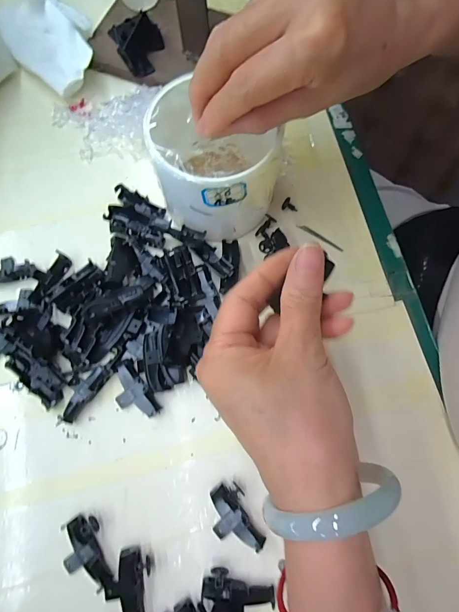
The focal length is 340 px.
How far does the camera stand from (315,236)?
0.868 feet

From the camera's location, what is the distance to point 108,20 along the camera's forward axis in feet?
1.025

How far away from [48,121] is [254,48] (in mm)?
223

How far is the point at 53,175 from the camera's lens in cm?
28.4

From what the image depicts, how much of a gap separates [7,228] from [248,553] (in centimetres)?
28.7

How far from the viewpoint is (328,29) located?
0.140 meters

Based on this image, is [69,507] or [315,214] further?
[315,214]

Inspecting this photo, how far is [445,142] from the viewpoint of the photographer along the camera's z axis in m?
0.865

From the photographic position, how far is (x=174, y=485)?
21.4cm

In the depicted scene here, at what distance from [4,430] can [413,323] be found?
291 millimetres

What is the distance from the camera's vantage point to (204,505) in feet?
0.690

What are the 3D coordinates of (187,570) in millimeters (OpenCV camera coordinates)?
(-25, 157, 201)

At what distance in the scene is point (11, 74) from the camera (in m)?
0.306

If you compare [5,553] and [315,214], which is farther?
[315,214]

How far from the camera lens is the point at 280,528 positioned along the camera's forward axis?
0.457 feet

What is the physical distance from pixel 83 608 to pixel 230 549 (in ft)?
0.294

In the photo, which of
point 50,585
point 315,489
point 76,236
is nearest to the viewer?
point 315,489

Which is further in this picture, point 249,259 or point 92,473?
point 249,259

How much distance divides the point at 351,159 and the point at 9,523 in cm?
36.0

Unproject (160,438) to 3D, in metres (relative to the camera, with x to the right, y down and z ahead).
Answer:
(-0.045, 0.087, 0.223)

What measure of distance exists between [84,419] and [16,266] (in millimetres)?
126

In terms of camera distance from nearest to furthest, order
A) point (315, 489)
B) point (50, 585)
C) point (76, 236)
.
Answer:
point (315, 489) < point (50, 585) < point (76, 236)

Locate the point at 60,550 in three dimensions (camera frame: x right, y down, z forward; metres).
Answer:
(-0.102, 0.148, 0.205)
